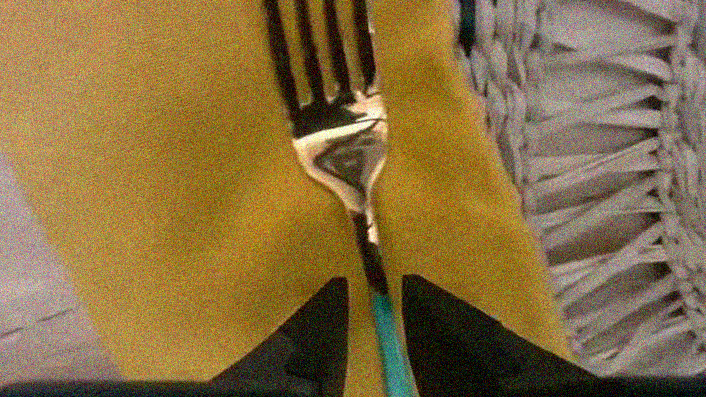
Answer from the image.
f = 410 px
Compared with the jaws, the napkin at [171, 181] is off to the left.
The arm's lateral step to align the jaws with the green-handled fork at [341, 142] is 0.9 centimetres to the left.
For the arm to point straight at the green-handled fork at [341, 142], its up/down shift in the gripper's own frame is 3.8 centimetres up.
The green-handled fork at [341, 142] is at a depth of 10.9 centimetres.
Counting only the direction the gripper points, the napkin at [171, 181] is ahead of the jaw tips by 1.0 centimetres.
